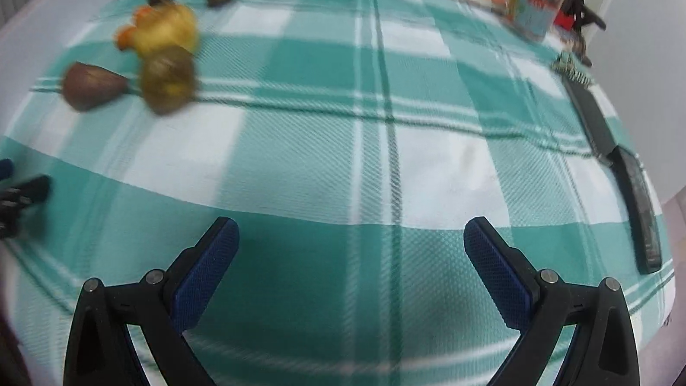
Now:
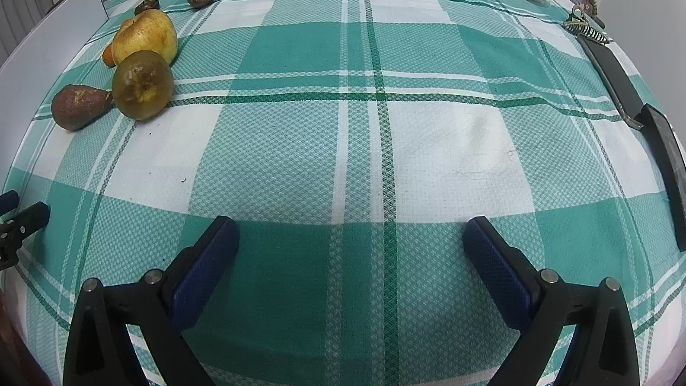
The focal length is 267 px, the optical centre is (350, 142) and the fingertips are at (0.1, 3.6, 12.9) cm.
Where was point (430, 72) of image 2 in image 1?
[431, 102]
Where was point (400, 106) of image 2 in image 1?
[405, 130]
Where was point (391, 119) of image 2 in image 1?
[398, 141]
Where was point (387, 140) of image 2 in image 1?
[395, 159]
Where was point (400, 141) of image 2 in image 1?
[405, 161]
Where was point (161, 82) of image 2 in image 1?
[188, 79]
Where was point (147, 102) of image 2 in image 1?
[172, 96]
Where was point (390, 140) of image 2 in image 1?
[397, 159]
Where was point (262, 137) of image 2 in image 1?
[285, 144]
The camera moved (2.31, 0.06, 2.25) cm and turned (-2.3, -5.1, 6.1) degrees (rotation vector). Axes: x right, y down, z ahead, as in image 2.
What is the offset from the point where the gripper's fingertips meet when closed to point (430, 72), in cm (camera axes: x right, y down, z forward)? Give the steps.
In image 1: (431, 102)
Lens distortion: small
Corrected for the turn = (431, 102) rotated by (2.3, 5.1, -6.1) degrees = (453, 80)
Disparity in x = 453 - 430 = 23 px
Pixels from centre = 453 - 350 = 103 px
Depth = (focal length · move right - pixels from centre · move ahead) / disparity = (267 · 2.31 - 103 · 2.25) / 23 = (616.77 - 231.75) / 23 = 385.02 / 23 = 16.7 cm
Right of the camera ≈ 5.3 cm
Down from the camera ≈ -4.6 cm
Offset = (right, down, depth) - fingertips = (5.3, -4.6, 16.7) - (0.1, 3.6, 12.9) = (5.2, -8.2, 3.8) cm
Between the fingers? no
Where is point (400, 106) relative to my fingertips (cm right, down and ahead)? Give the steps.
In image 1: (405, 130)
Lens distortion: small
Corrected for the turn = (405, 130) rotated by (2.3, 5.1, -6.1) degrees = (428, 112)
Disparity in x = 428 - 400 = 28 px
Pixels from centre = 428 - 350 = 78 px
Depth = (focal length · move right - pixels from centre · move ahead) / disparity = (267 · 2.31 - 78 · 2.25) / 28 = (616.77 - 175.5) / 28 = 441.27 / 28 = 15.8 cm
Right of the camera = (x - centre x) · depth / focal length = (400 - 350) · 15.8 / 267 = 3.0 cm
Down from the camera = (y - centre y) · depth / focal length = (106 - 142) · 15.8 / 267 = -2.1 cm
Offset = (right, down, depth) - fingertips = (3.0, -2.1, 15.8) - (0.1, 3.6, 12.9) = (2.9, -5.7, 2.9) cm
Between the fingers? no
